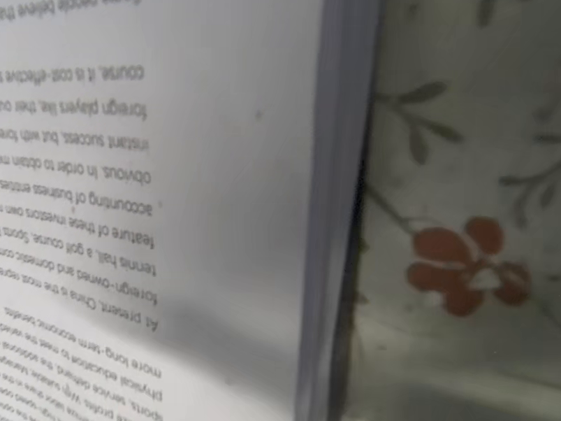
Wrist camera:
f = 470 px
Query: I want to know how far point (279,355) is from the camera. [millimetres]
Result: approx. 104 mm
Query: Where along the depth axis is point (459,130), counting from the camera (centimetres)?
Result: approx. 9.3 cm
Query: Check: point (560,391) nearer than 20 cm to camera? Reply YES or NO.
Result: YES
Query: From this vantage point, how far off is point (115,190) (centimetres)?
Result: approx. 10.0 cm
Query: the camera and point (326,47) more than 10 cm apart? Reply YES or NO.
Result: NO
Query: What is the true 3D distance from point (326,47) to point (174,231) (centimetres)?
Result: approx. 4.4 cm
